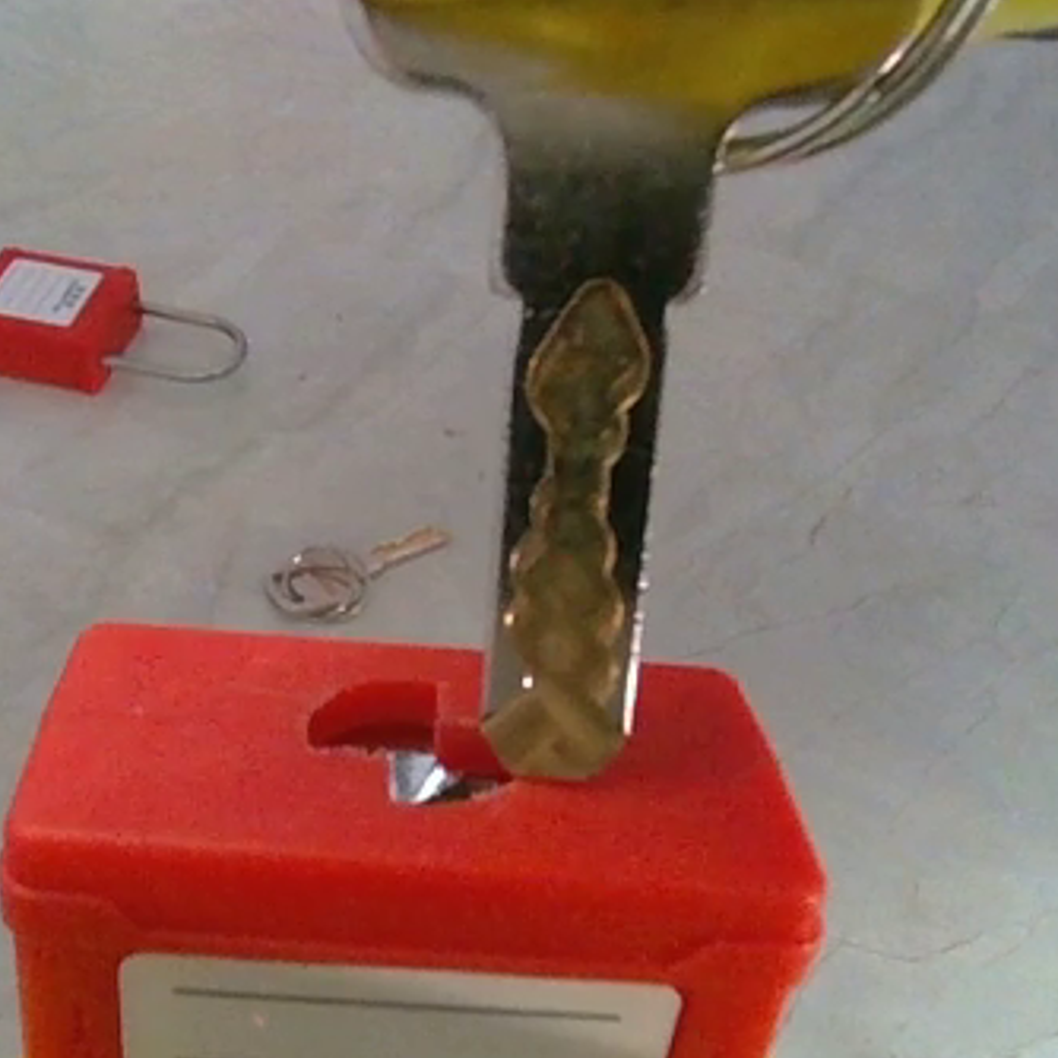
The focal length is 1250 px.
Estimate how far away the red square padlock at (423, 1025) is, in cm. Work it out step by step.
Physical size ≈ 3.8 cm
Endpoints: (23, 997), (769, 1051)
Size in pixels = √((769 - 23)² + (1051 - 997)²) = 748 px
Depth = focal length · physical size / size in pixels = 1250 · 3.8 / 748 = 6.4 cm
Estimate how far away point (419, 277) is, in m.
0.41
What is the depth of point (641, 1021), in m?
0.06
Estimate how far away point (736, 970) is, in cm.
6.0
